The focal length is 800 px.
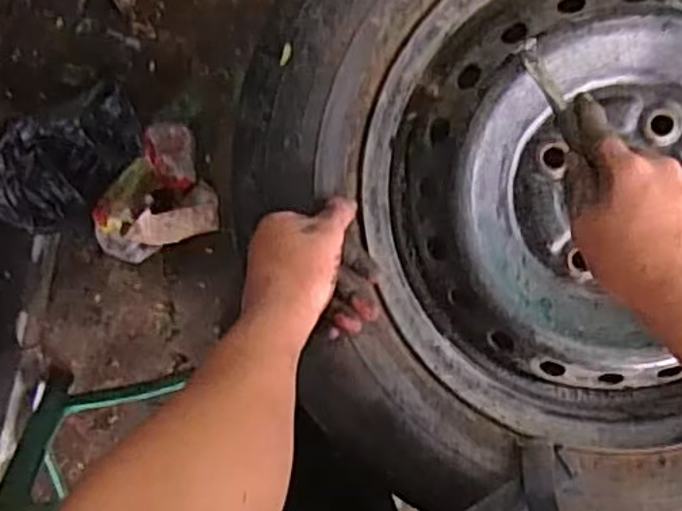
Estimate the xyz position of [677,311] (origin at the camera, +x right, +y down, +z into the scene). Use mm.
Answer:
(181, 30, 432)

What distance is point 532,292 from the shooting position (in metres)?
0.596

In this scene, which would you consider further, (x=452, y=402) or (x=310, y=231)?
(x=452, y=402)

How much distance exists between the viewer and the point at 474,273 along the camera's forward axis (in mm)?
585

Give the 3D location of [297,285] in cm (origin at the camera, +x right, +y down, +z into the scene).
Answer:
(-2.8, 1.9, 50.7)

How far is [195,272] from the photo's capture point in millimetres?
1239

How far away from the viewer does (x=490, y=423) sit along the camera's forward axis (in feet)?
1.978

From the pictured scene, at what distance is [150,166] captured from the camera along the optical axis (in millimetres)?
1132

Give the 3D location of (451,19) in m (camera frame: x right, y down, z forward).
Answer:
(0.080, -0.170, 0.577)

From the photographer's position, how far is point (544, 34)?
559mm

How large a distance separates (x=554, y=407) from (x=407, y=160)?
0.727ft

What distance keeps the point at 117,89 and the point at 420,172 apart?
1.891 ft

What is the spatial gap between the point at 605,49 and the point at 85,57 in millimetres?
702

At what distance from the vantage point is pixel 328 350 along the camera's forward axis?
1.913ft

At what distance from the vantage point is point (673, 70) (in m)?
0.568

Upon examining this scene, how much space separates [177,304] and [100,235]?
0.160m

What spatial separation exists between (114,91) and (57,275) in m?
0.317

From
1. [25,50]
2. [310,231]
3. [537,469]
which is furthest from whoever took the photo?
[25,50]

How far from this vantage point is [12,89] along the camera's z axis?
1068 mm

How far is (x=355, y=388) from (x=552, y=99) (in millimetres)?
247

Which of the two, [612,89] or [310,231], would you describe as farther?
[612,89]

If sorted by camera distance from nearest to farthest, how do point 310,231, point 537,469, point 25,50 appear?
point 310,231
point 537,469
point 25,50

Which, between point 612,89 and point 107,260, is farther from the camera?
point 107,260
